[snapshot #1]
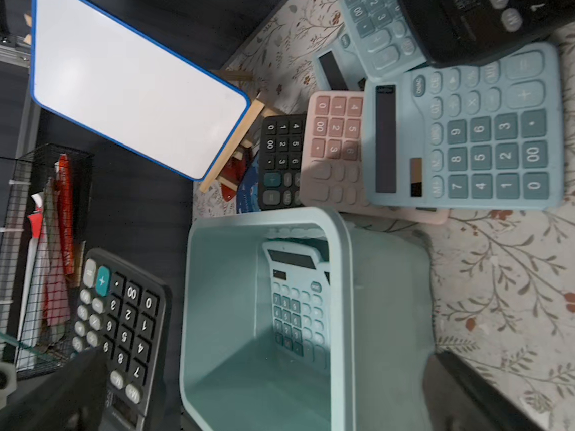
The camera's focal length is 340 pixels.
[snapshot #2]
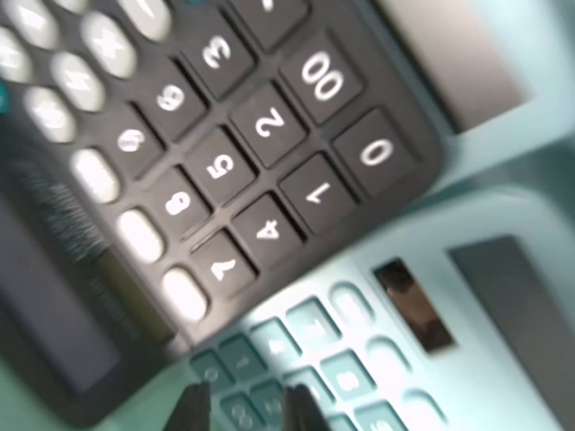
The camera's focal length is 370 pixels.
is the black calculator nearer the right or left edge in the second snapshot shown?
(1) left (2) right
1
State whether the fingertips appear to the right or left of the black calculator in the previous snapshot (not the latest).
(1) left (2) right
1
